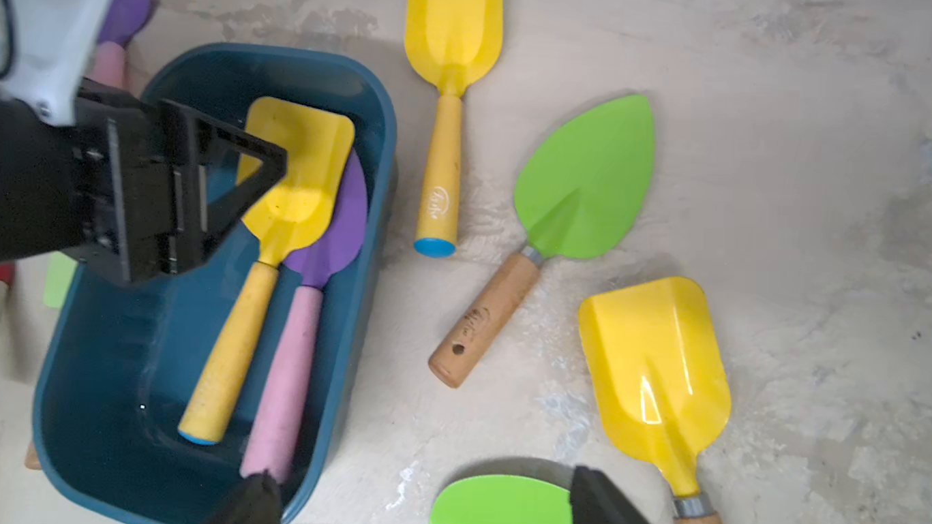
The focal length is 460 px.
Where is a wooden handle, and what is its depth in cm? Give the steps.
Location: (472, 336)
Edges: (439, 378), (530, 260)
Size in the image = sqrt((530 - 439)**2 + (378 - 260)**2) = 149 px
True size ~ 8.4 cm
Depth = focal length * true size / size in the image = 460 * 8.4 / 149 = 25.9 cm
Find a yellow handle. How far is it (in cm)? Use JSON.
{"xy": [208, 412], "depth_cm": 26.6}
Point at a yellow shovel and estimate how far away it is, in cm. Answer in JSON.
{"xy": [453, 1], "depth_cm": 33.1}
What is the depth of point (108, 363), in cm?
27.8
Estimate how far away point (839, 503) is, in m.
0.239
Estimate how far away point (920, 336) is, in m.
0.251
